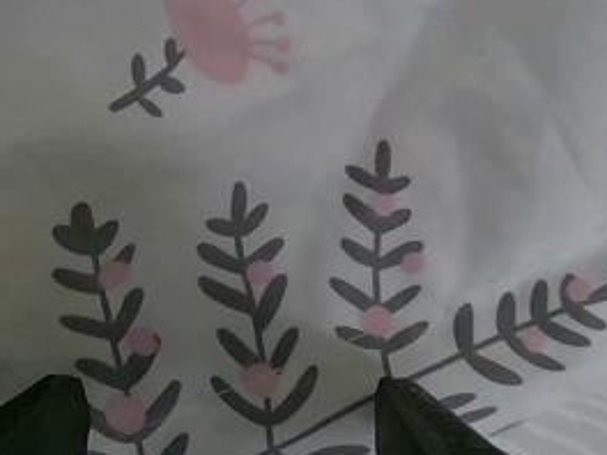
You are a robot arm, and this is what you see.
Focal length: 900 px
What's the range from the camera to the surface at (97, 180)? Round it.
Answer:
Around 14 centimetres.
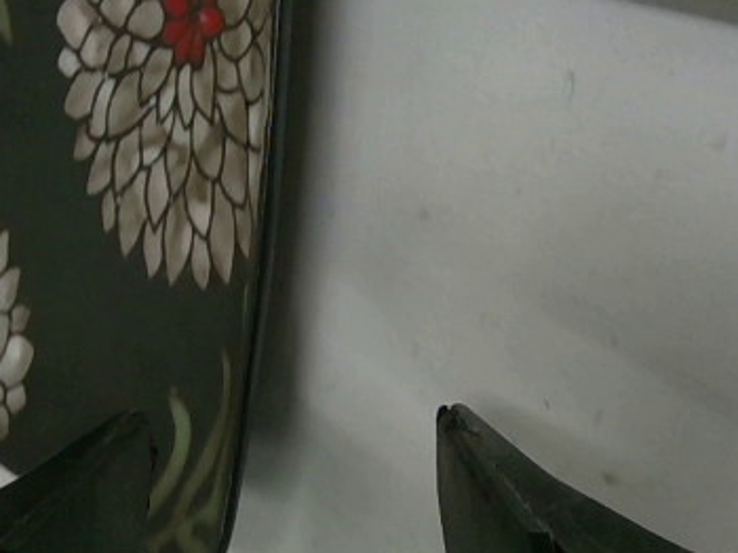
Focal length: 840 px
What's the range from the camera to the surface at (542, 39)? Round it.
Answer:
Around 16 centimetres.
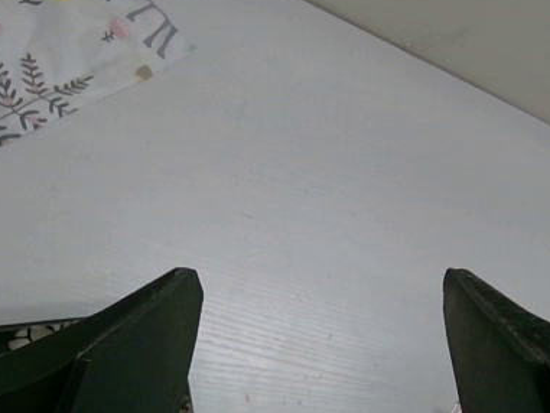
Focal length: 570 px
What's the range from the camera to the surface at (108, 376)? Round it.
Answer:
Around 9 centimetres.
